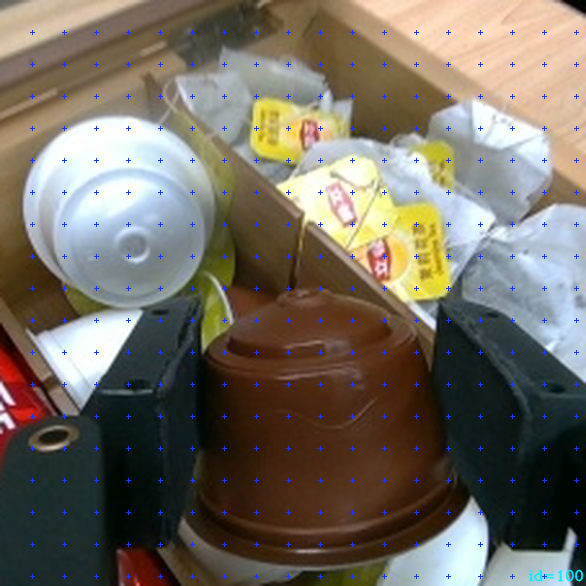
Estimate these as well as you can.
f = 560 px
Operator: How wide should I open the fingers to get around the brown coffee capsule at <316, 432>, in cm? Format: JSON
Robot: {"value_cm": 3.7}
